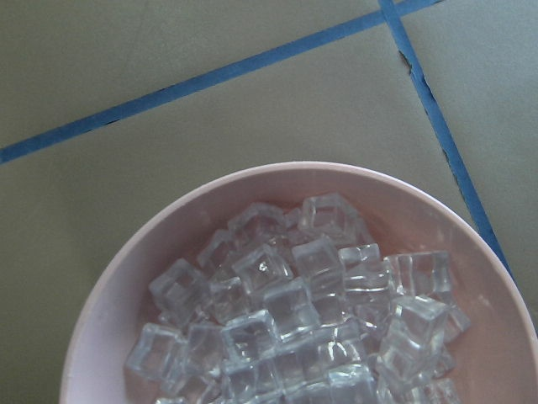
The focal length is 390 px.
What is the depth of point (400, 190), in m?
0.172
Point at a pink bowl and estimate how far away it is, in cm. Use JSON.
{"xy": [496, 353], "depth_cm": 18.8}
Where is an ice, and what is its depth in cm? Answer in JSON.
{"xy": [288, 303], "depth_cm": 20.2}
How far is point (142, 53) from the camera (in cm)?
27.1
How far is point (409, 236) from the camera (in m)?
0.201
